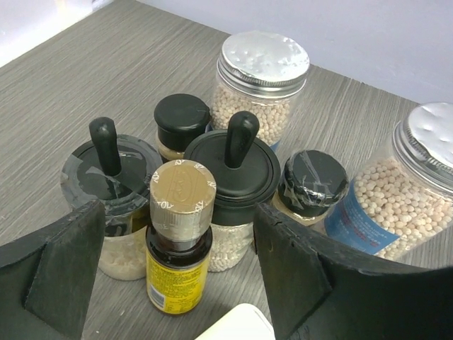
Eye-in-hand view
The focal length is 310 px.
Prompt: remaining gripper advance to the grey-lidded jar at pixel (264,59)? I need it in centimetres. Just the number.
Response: 9.3

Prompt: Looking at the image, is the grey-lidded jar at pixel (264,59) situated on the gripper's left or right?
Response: right

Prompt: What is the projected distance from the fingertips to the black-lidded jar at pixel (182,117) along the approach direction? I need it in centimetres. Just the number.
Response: 8.8

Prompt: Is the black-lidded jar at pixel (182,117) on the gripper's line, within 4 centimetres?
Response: yes

